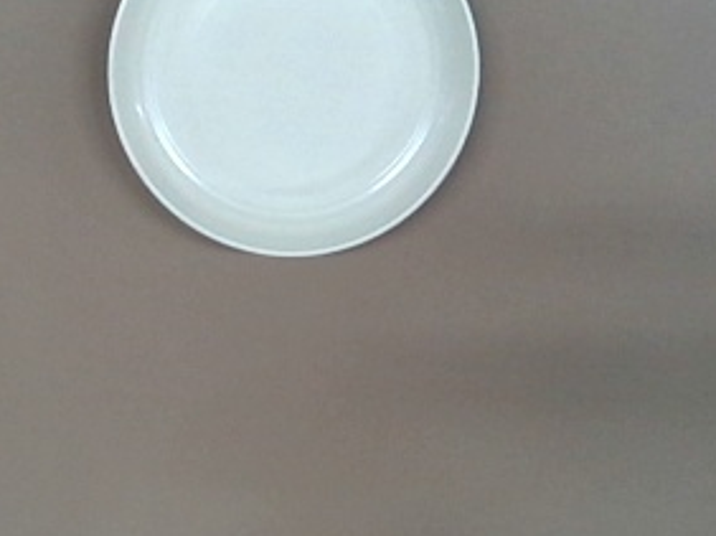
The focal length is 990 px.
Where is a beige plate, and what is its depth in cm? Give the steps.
Position in the image: (295, 69)
Endpoints: (107, 71), (481, 71)
Span in pixels = 481 - 107 = 374 px
True span ≈ 19.9 cm
Depth = focal length * true span / span in pixels = 990 * 19.9 / 374 = 52.7 cm
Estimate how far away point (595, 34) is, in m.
0.54
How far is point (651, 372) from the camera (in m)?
0.59
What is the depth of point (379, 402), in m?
0.60
